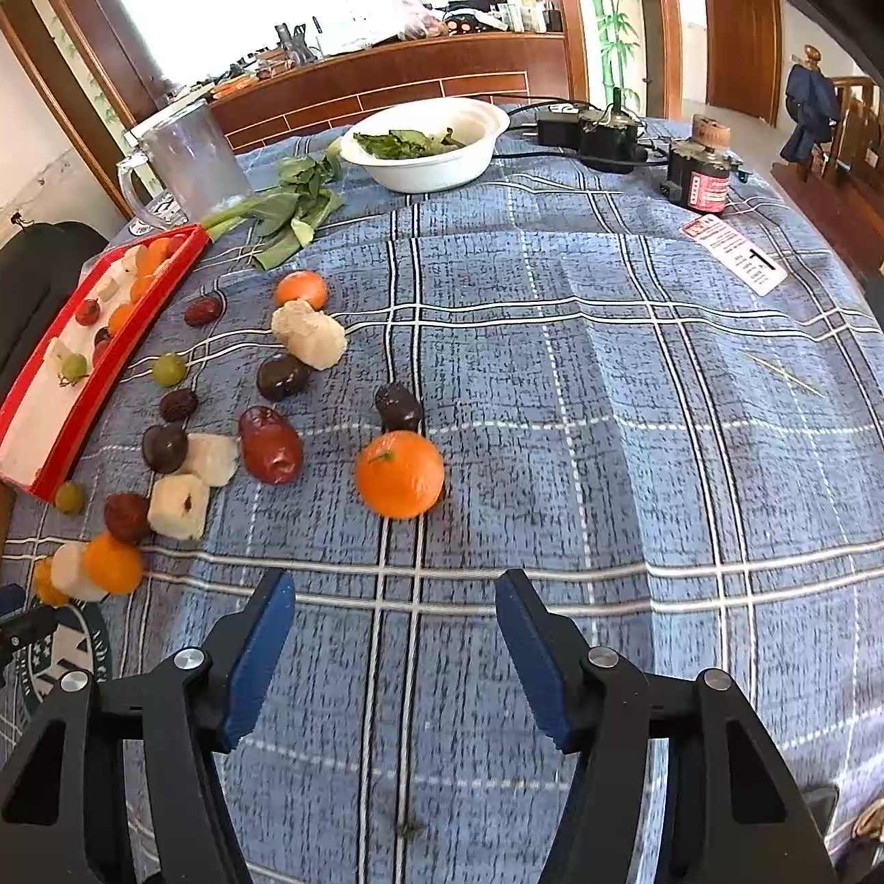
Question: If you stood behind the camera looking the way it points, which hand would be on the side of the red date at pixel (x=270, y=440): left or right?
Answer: Left

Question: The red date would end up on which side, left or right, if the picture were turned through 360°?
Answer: Left

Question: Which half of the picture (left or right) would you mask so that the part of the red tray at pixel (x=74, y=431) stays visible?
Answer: Right

